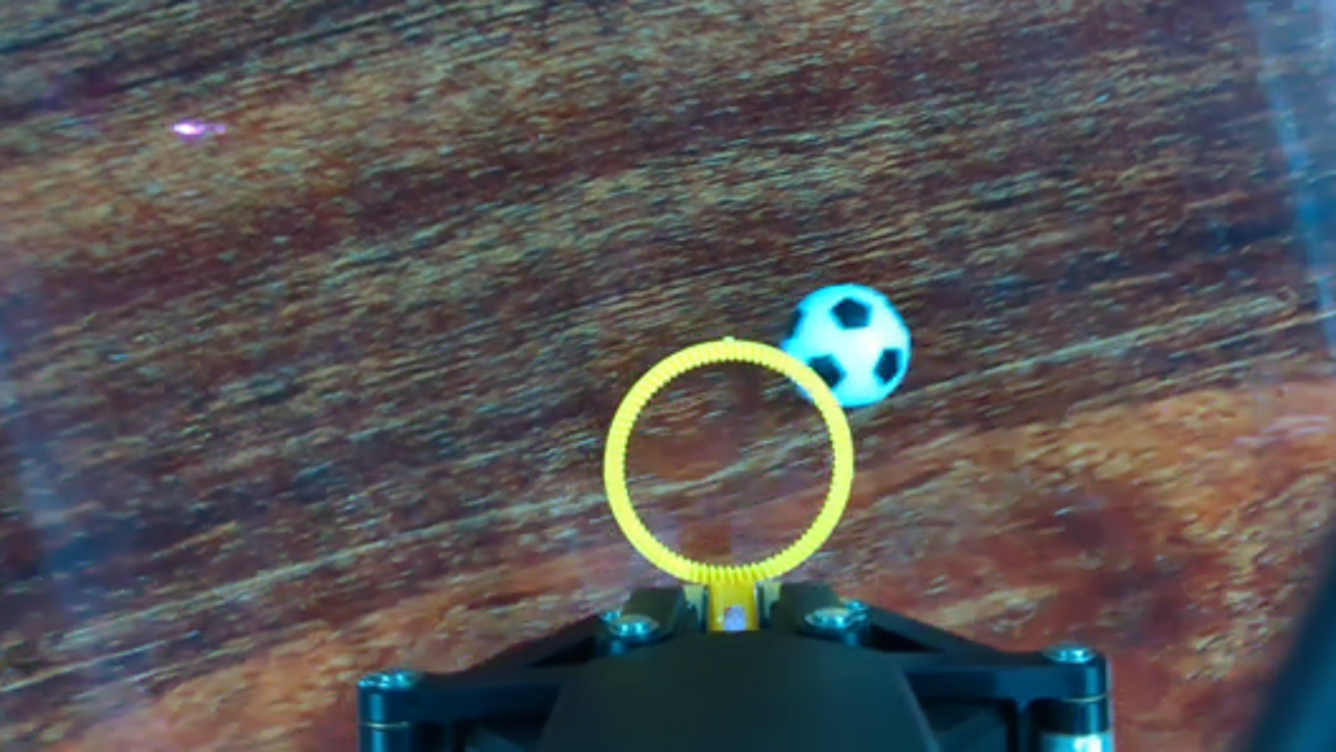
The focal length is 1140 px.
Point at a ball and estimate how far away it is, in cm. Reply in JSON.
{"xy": [851, 343], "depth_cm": 32.0}
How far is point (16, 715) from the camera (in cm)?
30.4
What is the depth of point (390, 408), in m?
0.310
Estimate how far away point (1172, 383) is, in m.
0.330
